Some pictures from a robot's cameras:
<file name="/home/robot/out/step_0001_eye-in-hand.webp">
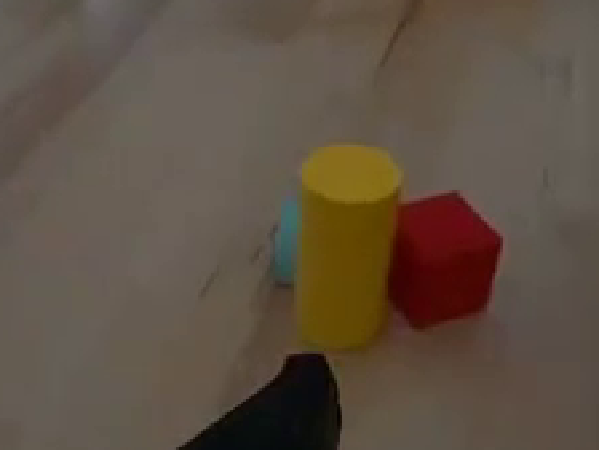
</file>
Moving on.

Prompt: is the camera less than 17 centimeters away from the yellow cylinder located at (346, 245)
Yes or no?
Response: No.

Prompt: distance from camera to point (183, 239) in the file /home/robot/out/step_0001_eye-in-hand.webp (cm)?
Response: Approx. 31.4 centimeters.

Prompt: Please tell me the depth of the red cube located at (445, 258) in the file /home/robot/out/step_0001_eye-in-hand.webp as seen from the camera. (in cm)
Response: Approx. 26.5 centimeters.

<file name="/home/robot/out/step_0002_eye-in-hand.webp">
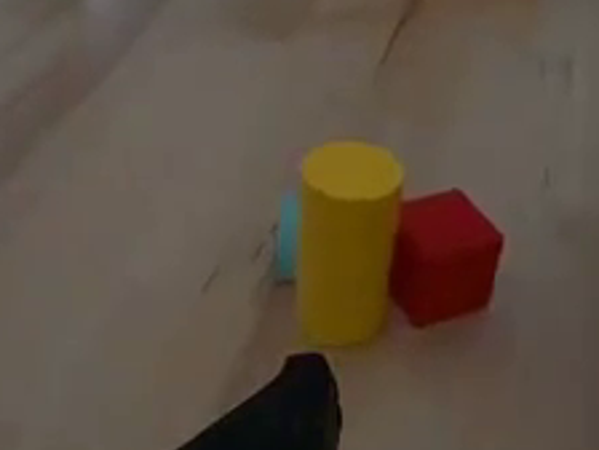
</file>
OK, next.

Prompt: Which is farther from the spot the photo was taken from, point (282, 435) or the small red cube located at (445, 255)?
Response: The small red cube located at (445, 255).

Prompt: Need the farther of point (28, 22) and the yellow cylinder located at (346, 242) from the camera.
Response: Point (28, 22).

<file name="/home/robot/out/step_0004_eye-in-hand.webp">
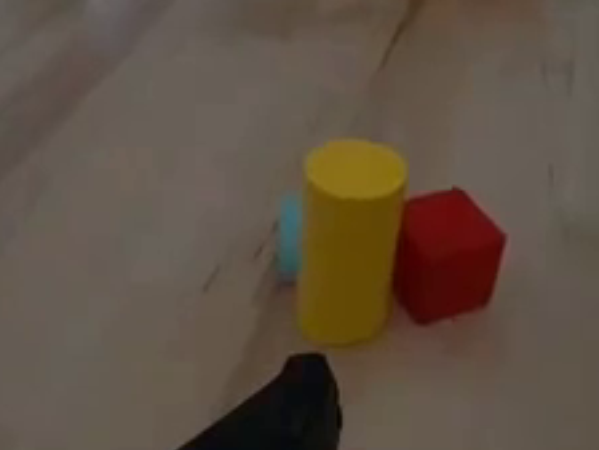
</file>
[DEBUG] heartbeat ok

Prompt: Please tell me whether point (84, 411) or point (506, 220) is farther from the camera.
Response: Point (506, 220).

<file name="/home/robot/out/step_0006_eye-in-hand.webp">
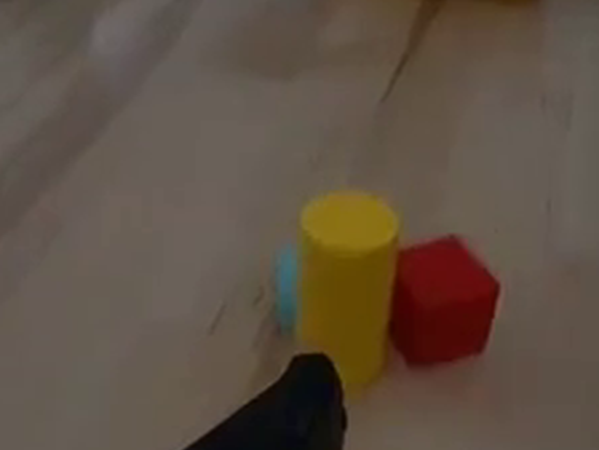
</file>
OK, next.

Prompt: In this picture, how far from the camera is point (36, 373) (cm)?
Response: Approx. 28.4 centimeters.

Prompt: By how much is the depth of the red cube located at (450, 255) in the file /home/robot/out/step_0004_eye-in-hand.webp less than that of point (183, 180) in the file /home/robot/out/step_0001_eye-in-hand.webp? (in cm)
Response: 7.7 centimeters.

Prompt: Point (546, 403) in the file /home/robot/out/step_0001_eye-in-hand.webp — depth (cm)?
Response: Approx. 25.8 centimeters.

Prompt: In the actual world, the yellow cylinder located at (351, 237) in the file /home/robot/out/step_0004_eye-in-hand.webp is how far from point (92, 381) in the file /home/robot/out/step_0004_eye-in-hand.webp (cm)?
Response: Approx. 8.7 centimeters.

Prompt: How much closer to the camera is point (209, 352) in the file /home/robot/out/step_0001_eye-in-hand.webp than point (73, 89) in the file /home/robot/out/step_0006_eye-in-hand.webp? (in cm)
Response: 14.8 centimeters.

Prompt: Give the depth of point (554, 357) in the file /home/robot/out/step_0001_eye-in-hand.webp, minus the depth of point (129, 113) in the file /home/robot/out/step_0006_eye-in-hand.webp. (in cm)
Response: -13.3 centimeters.

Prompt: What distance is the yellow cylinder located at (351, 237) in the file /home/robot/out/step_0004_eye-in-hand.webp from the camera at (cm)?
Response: Approx. 24.5 centimeters.

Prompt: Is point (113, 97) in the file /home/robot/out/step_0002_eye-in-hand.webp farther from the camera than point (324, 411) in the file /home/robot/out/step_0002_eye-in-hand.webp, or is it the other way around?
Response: Point (113, 97) in the file /home/robot/out/step_0002_eye-in-hand.webp.

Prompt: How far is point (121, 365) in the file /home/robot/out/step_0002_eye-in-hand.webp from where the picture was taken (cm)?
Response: Approx. 26.7 centimeters.

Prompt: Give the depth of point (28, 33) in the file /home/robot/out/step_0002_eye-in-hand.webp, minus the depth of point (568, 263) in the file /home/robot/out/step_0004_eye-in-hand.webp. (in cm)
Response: 11.5 centimeters.

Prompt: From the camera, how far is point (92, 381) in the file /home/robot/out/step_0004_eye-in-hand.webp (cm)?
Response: Approx. 26.1 centimeters.

